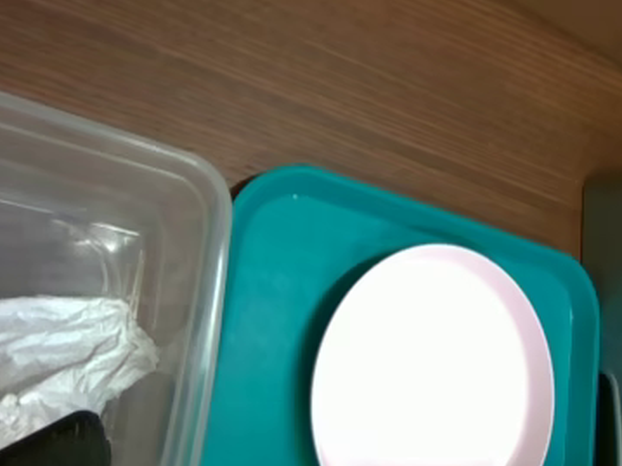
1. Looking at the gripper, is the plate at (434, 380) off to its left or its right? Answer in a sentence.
To reach the plate at (434, 380), the hand has to go right.
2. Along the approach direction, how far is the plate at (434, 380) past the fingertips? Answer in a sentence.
The forward offset of the plate at (434, 380) from the gripper's fingertips along the approach axis is 22.0 centimeters.
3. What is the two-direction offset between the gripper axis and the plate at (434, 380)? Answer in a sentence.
The sideways and vertical offset from the gripper's axis to the plate at (434, 380) is 3.6 centimeters right and 16.9 centimeters down.
